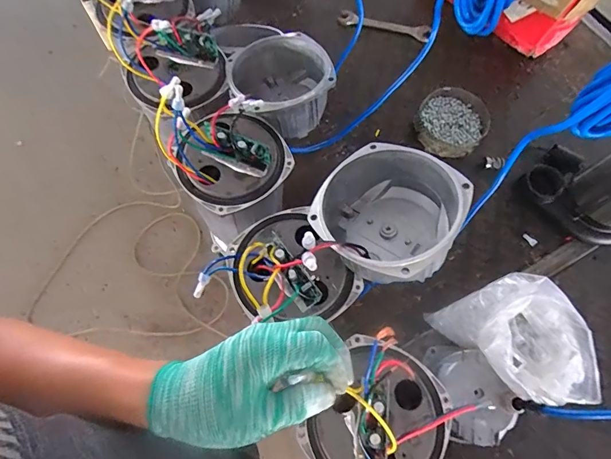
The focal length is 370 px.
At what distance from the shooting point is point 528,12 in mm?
788

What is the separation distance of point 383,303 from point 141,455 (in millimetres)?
420

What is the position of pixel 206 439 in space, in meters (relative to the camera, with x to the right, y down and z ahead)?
(-0.071, 0.151, 0.264)

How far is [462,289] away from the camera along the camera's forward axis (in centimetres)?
64.1

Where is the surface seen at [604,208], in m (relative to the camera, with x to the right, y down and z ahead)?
(0.523, -0.037, 0.642)

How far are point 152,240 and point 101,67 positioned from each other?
0.801 meters

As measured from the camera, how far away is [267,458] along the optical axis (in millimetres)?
1245

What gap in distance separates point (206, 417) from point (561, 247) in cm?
69.1

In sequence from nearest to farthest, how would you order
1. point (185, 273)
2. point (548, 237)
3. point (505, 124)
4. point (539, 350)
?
point (539, 350) → point (548, 237) → point (505, 124) → point (185, 273)

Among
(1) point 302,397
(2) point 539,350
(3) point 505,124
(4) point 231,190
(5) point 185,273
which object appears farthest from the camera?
(5) point 185,273

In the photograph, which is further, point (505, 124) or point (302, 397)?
point (505, 124)

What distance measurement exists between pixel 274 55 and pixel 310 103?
122 millimetres

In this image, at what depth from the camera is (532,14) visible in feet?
2.561

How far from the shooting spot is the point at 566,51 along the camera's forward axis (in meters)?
0.873

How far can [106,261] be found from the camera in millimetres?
1498

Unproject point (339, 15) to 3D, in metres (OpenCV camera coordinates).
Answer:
(0.079, -0.507, 0.870)

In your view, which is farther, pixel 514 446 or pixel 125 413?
pixel 514 446

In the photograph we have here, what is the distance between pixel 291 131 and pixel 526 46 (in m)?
0.679

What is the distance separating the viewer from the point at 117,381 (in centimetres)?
28.2

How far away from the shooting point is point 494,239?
2.209ft

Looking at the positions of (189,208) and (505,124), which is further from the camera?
(189,208)

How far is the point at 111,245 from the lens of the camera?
60.69 inches

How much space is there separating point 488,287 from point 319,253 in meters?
0.334
